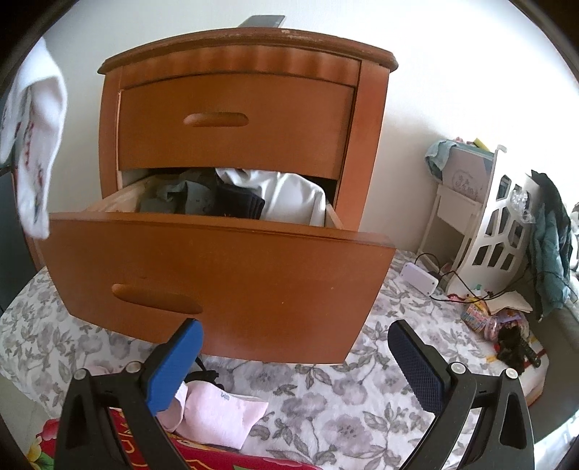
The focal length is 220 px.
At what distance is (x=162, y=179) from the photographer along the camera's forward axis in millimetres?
398

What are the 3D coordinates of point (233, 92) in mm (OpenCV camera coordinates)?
(-83, -227, 241)

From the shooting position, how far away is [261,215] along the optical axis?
12.31 inches

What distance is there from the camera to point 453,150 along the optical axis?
0.490 meters

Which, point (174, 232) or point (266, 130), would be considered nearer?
point (174, 232)

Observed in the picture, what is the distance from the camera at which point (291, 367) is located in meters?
0.328

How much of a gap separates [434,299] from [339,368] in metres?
0.374

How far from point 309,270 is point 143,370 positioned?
4.67 inches

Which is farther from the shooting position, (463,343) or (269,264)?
(463,343)

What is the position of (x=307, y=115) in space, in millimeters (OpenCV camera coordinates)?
(19, -194, 264)

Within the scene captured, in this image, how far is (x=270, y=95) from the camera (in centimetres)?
24.7

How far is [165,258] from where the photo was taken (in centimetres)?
14.5

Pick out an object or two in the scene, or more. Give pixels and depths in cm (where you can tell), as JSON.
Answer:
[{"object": "white rack", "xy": [484, 224]}, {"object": "pink garment", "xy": [214, 412], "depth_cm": 19.7}, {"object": "red patterned cloth", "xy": [190, 455]}]

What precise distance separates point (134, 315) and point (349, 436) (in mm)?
312

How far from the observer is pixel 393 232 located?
0.756 m

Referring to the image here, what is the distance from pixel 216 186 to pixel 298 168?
0.455ft

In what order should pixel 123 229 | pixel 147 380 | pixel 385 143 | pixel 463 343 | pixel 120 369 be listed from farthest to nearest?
1. pixel 385 143
2. pixel 463 343
3. pixel 120 369
4. pixel 123 229
5. pixel 147 380

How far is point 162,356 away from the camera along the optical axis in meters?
0.072
